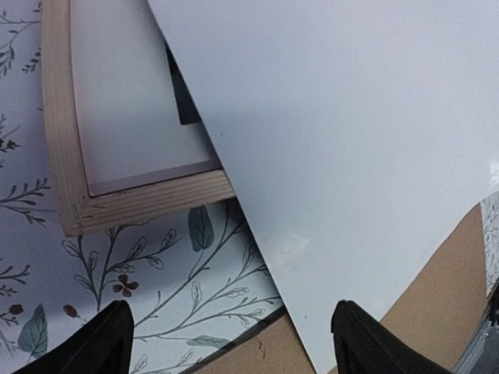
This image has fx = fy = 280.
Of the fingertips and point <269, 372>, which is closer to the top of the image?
The fingertips.

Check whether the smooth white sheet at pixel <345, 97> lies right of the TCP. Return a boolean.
True

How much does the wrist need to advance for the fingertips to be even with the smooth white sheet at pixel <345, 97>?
8.8cm.

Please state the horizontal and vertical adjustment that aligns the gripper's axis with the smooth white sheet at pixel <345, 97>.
Right by 6.3cm and up by 6.5cm.

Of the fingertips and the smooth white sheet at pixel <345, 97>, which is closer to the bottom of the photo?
The fingertips.

